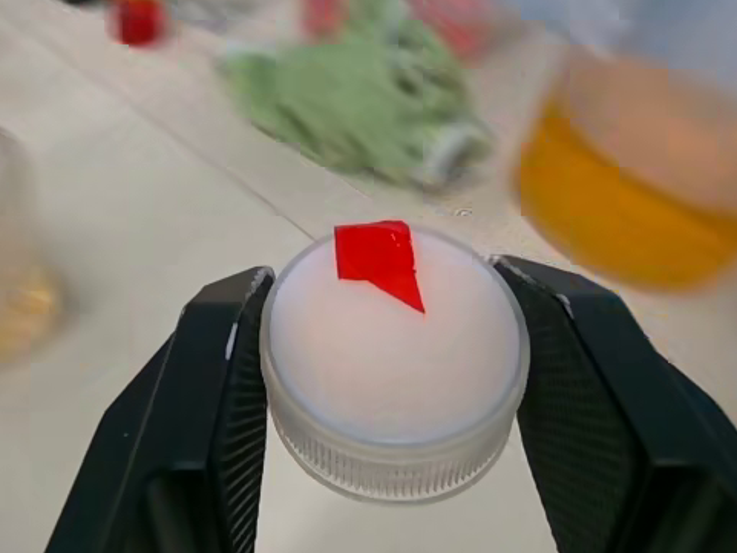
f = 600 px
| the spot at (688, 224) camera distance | 34.3 centimeters |
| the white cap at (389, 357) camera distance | 7.9 centimeters |
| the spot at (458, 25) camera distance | 46.3 centimeters |
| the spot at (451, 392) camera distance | 7.7 centimeters |
